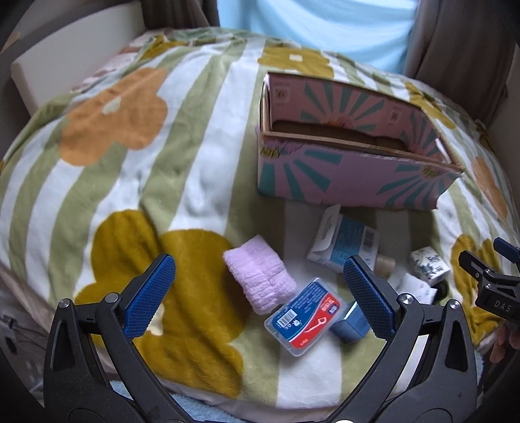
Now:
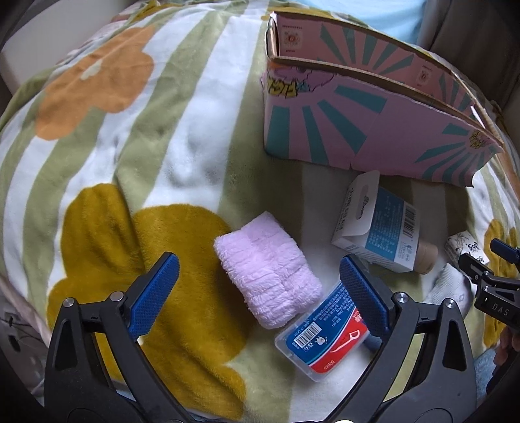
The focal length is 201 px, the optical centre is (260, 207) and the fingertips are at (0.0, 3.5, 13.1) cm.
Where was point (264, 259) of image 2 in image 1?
[256, 264]
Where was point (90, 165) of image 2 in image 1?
[117, 193]
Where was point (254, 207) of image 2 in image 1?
[250, 231]
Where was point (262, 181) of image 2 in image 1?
[255, 213]
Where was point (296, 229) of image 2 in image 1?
[279, 246]
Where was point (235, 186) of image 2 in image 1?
[236, 216]
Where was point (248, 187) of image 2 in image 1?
[246, 217]
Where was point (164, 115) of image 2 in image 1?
[180, 157]
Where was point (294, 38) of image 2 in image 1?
[283, 93]
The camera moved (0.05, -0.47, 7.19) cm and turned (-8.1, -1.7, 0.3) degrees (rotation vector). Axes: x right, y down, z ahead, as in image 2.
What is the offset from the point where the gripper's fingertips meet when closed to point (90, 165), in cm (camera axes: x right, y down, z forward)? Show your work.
Same point in image 1: (117, 193)
Lens distortion: too large to triangulate
Estimated depth ≈ 17.6 cm
Right of the camera ≈ -20.7 cm
Down from the camera ≈ -5.2 cm
From the fingertips = (right, down, depth) - fingertips = (-20.7, -5.2, 17.6) - (0.0, 3.5, 13.1) = (-20.7, -8.7, 4.5) cm
Is that point where the fingertips would close? no
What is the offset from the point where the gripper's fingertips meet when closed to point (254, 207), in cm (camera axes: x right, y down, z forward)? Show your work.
Same point in image 1: (250, 231)
Lens distortion: small
Corrected for the turn = (250, 231) rotated by (8.1, 1.7, -0.3) degrees = (256, 202)
Shift in y = 202 - 207 = -5 px, too small to triangulate
Estimated depth ≈ 17.6 cm
Right of the camera = (x - centre x) · depth / focal length = (254 - 260) · 17.6 / 201 = -0.5 cm
Down from the camera = (y - centre y) · depth / focal length = (207 - 207) · 17.6 / 201 = 0.0 cm
From the fingertips = (right, down, depth) - fingertips = (-0.5, 0.0, 17.6) - (0.0, 3.5, 13.1) = (-0.5, -3.5, 4.5) cm
Is that point where the fingertips would close? no
